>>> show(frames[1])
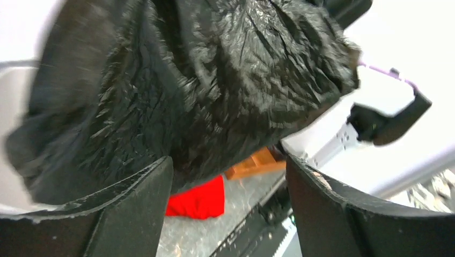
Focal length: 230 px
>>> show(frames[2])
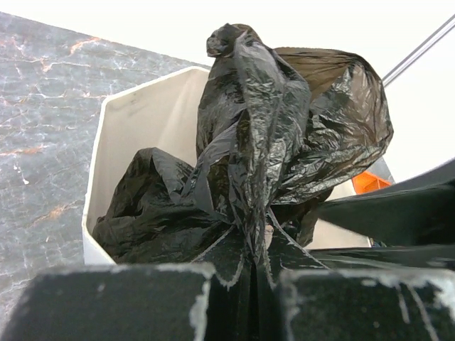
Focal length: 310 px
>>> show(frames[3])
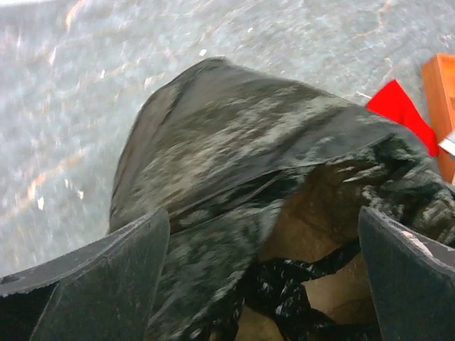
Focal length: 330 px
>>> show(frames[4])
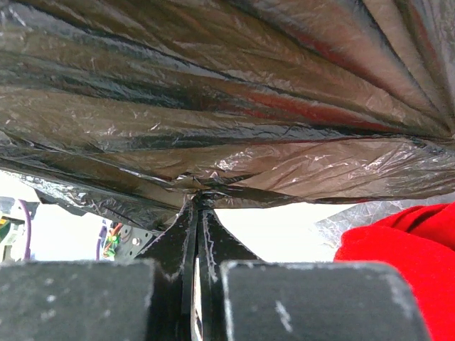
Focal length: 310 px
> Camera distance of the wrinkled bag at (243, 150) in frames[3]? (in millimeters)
185
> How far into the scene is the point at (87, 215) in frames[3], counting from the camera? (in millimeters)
451
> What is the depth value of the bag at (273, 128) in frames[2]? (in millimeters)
111
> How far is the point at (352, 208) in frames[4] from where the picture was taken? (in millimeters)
247
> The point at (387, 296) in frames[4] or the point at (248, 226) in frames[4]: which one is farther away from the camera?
point at (248, 226) in frames[4]
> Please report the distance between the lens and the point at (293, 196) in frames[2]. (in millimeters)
128
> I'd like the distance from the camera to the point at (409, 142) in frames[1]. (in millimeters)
650
